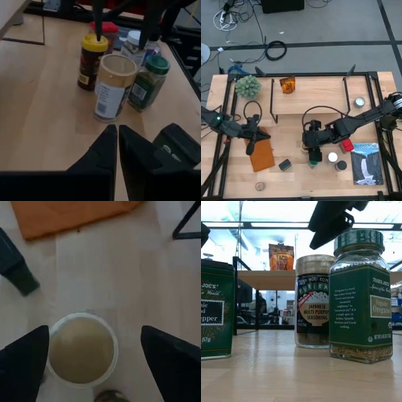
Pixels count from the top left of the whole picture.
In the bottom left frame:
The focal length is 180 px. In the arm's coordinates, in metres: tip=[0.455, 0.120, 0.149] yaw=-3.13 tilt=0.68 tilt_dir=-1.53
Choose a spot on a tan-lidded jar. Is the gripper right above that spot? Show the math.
Tan-lidded jar: pixel (83, 348)
Spot straight below the gripper: (92, 339)
Offset right in the picture ≈ -0.007 m
Offset up in the picture ≈ -0.007 m
Picture right, in the arm's axes = (cos(yaw), sin(yaw)) = (cos(-3.13), sin(-3.13)) = (-1.000, -0.012)
Picture up, in the arm's axes = (-sin(yaw), cos(yaw)) = (0.012, -1.000)
Move = offset right × picture right + offset up × picture up = -0.007 × (-1.000, -0.012) + (-0.007) × (0.012, -1.000) = (0.007, 0.007) m
Target = tip + move = (0.455, 0.120) + (0.007, 0.007) = (0.462, 0.127) m
Length of the move = √(0.007² + 0.007²) = 0.010 m
Lined up (within 0.02 m)? 0.010 < 0.02, so yes
